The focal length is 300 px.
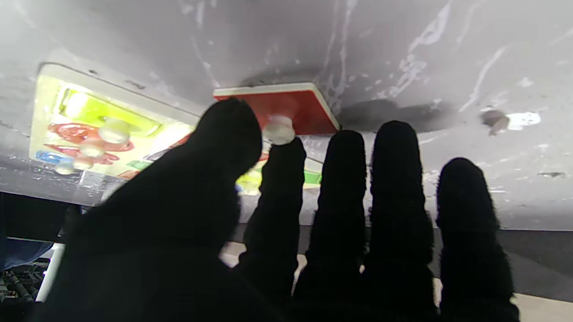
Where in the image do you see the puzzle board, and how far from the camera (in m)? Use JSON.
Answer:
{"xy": [84, 129], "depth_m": 0.183}

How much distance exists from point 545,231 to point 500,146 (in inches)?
12.61

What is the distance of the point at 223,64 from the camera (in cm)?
10.5

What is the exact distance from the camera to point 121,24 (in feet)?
0.299

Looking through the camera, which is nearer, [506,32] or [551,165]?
[506,32]

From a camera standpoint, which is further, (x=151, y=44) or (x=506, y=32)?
(x=151, y=44)

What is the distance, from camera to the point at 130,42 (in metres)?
0.100

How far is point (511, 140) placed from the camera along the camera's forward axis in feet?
0.430

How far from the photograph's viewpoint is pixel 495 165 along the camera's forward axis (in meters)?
0.164

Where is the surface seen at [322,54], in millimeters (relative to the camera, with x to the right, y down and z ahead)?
(11, -33, 91)

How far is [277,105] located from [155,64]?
47 mm

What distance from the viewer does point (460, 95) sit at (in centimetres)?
10.3

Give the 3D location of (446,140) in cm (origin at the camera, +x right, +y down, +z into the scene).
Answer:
(7.7, -1.0, 14.1)

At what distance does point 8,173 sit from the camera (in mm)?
438

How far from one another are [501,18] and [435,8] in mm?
16

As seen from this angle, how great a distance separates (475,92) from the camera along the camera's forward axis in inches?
3.93

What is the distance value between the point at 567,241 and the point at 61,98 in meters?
0.490

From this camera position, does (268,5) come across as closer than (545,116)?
Yes
